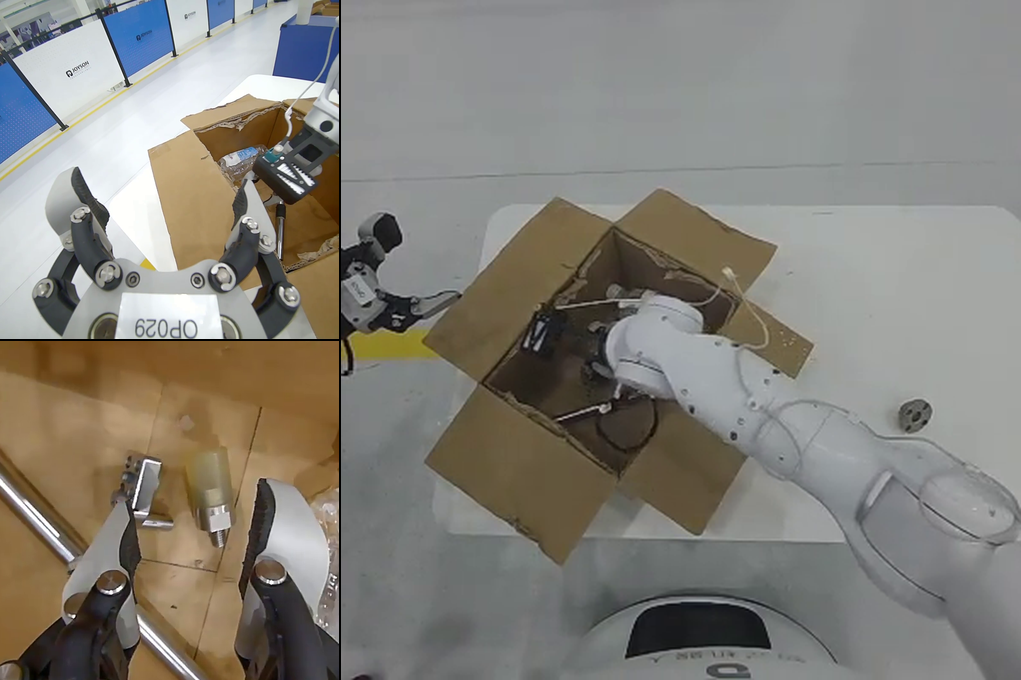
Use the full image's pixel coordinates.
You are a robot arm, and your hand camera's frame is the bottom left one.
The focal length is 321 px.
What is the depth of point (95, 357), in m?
0.170
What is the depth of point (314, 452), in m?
0.199
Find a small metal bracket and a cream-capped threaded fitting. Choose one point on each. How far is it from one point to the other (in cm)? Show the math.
Small metal bracket: at (145, 485), depth ≈ 16.8 cm
Cream-capped threaded fitting: at (208, 488), depth ≈ 17.6 cm
Gap in the image plane ≈ 3.3 cm
Depth gap = 17.6 - 16.8 = 0.8 cm
Straight-line distance = sqrt(gap in the image plane^2 + depth gap^2) = sqrt(3.3^2 + 0.8^2) = 3.4 cm
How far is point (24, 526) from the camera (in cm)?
18.3
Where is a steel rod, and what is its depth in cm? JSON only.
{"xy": [15, 488], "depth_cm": 16.8}
